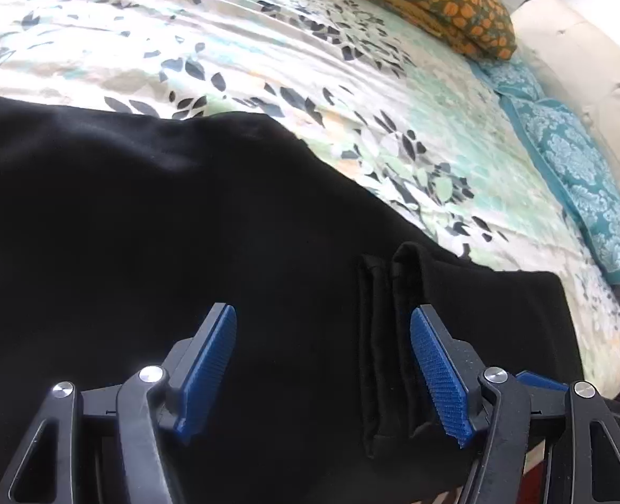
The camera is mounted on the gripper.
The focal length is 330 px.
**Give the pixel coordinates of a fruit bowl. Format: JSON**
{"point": null}

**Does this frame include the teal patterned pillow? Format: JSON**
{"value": true}

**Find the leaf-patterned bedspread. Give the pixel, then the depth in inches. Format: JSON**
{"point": [231, 49], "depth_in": 12.0}

